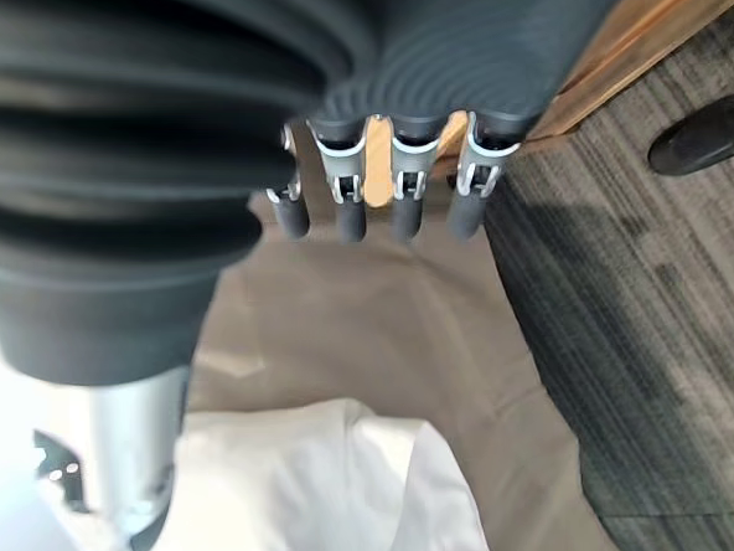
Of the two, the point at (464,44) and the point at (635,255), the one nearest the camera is the point at (464,44).
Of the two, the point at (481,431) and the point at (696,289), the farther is the point at (696,289).
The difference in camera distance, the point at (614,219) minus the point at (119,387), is 0.58 meters.
